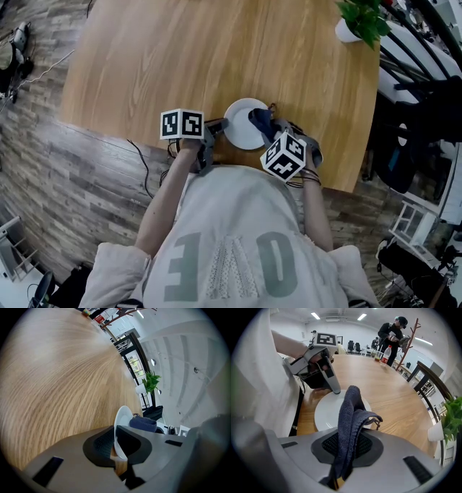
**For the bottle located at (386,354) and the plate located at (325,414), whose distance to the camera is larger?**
The bottle is the farther one.

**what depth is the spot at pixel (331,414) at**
14.2cm or so.

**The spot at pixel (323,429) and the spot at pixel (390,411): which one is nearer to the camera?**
Should be the spot at pixel (323,429).

